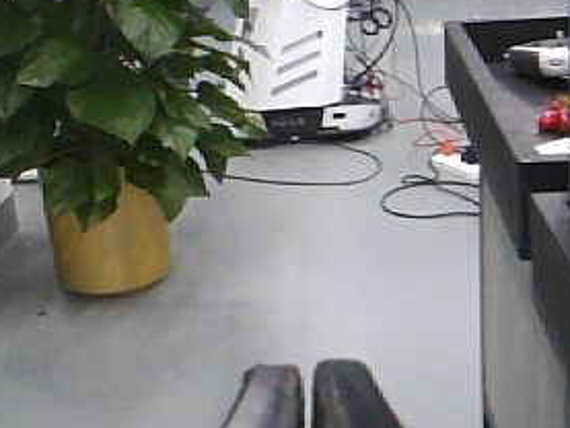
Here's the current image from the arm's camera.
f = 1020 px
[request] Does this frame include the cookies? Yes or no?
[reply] no
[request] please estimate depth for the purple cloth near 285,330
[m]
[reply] not in frame
